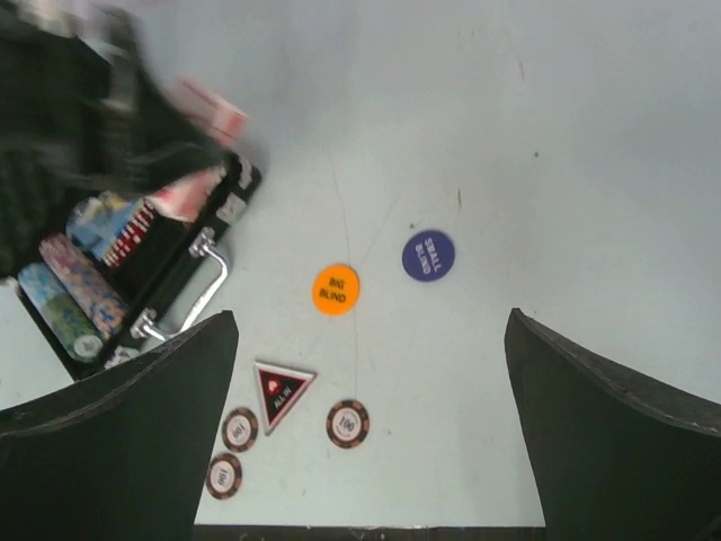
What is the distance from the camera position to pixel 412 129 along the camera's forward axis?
0.48 metres

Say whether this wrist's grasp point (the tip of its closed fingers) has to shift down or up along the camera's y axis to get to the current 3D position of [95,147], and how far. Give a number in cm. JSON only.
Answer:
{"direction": "up", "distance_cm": 8.5}

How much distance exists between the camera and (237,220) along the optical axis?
53.7cm

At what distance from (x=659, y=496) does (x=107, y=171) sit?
0.29 meters

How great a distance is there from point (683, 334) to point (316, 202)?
1.119ft

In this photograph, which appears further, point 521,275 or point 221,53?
point 221,53

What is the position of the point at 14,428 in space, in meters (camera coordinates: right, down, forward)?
(-0.047, 0.021, 0.066)

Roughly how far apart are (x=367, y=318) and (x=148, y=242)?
0.28 metres

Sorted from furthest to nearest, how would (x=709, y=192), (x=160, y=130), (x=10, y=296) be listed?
(x=10, y=296) > (x=709, y=192) > (x=160, y=130)

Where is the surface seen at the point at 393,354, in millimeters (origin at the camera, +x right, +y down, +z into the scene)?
(29, 73, 420)

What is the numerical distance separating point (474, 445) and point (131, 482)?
329 millimetres

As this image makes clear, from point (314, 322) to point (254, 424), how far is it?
0.11 metres

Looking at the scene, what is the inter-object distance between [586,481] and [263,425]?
1.290ft

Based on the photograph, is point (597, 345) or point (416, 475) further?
point (416, 475)

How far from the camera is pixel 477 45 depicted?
1.569 ft

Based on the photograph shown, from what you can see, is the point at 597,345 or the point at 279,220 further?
the point at 279,220

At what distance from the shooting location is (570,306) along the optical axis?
37.3 centimetres

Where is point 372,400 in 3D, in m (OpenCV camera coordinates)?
(0.010, 0.111, 0.416)

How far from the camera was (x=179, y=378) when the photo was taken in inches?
4.15

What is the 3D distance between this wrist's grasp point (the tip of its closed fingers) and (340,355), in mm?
297

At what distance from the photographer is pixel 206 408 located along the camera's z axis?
0.404 ft

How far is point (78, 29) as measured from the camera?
24.3cm

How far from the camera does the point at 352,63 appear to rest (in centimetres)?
53.7

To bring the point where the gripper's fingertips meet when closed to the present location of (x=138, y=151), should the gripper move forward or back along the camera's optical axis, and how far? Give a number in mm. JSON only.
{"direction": "forward", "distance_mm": 126}

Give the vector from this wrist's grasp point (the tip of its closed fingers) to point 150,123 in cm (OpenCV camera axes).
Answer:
(-12.2, -10.0, 12.8)

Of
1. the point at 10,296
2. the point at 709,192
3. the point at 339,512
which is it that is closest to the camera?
the point at 709,192

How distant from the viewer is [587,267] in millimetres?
376
